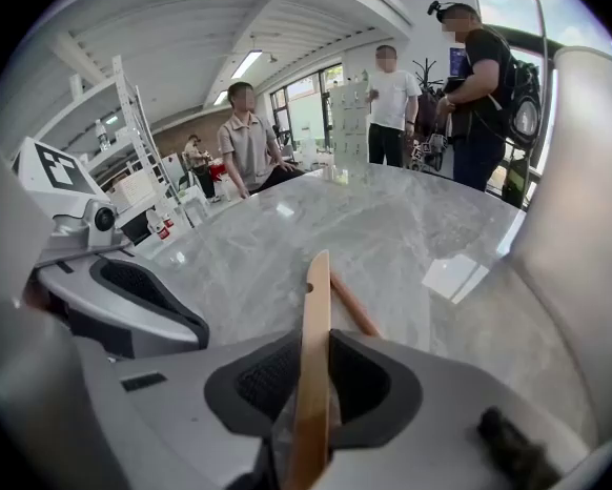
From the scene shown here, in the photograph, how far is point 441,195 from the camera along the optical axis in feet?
0.814

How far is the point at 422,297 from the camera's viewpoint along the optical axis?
0.379 ft

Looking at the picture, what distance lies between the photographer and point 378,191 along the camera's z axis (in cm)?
27.4

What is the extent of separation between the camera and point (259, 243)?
8.28 inches

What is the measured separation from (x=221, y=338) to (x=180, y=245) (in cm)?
21.7

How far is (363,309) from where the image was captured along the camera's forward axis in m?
0.119

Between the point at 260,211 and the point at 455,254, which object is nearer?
the point at 455,254

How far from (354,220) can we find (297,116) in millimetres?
5552

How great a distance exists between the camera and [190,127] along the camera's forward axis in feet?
13.312

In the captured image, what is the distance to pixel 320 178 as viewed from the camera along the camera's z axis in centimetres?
36.0

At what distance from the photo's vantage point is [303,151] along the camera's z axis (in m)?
4.133

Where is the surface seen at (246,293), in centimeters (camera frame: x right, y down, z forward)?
(-6.2, 5.0, 15.5)

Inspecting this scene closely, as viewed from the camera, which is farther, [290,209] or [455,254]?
[290,209]

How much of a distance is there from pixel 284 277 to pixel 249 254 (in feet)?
0.208

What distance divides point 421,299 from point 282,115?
581.2 cm

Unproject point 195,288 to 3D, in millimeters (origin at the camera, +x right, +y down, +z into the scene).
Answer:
(-138, 52, 172)

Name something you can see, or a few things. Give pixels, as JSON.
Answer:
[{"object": "hanger", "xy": [314, 301]}]

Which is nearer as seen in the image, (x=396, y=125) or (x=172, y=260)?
(x=172, y=260)
